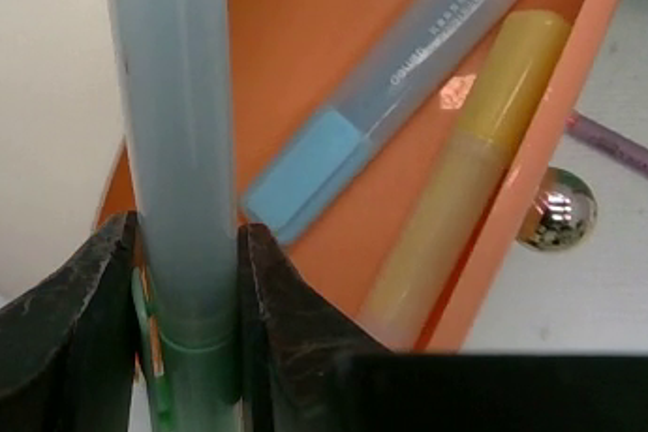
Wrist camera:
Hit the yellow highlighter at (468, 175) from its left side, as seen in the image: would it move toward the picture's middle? no
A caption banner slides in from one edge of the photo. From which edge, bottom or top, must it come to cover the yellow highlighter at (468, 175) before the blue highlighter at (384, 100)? bottom
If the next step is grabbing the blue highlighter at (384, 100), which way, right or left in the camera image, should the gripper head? right
